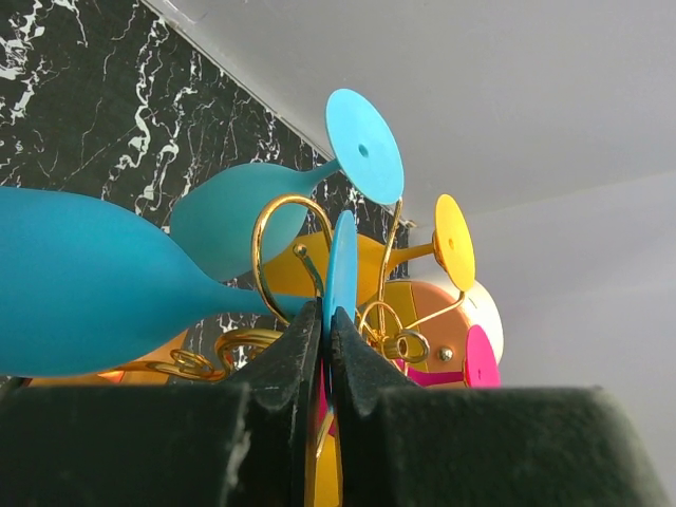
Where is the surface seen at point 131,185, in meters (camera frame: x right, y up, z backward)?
(-0.229, 0.082, -0.475)

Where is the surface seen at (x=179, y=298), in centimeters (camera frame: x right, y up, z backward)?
(-5.7, -1.6, -15.7)

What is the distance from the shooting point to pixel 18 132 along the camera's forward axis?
390mm

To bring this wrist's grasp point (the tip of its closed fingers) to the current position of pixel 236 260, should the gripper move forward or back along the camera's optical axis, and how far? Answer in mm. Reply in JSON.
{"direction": "forward", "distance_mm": 155}

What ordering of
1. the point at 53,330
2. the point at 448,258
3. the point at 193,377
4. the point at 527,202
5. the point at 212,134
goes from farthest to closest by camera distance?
1. the point at 527,202
2. the point at 212,134
3. the point at 193,377
4. the point at 448,258
5. the point at 53,330

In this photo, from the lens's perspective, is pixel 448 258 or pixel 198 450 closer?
pixel 198 450

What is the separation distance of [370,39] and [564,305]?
63.2 centimetres

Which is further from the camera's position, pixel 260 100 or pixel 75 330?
pixel 260 100

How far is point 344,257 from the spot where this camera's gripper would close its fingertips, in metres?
0.021

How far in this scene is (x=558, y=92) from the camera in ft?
2.241

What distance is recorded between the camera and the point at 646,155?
2.613 feet

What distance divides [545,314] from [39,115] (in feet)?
2.943

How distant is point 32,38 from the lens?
1.370ft

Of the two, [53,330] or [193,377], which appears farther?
[193,377]

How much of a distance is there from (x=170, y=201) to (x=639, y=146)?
2.754 ft

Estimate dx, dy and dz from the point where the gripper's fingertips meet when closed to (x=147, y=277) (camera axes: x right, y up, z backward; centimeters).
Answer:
(-6.5, 1.1, -0.2)

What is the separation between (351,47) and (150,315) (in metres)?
0.591

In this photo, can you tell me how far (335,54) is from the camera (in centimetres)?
63.9

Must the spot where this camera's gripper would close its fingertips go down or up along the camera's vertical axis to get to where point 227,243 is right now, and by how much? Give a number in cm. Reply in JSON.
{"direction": "up", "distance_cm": 2.8}

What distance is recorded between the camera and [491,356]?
0.333 m

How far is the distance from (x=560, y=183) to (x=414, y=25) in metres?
0.522

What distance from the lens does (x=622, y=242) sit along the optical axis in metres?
0.813

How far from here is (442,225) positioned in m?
0.301

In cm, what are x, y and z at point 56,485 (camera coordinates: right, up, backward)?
(-1.9, -1.6, -2.9)

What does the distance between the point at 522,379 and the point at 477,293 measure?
0.934 feet

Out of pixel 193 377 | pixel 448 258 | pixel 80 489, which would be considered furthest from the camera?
pixel 193 377

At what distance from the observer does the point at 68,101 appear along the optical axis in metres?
0.434
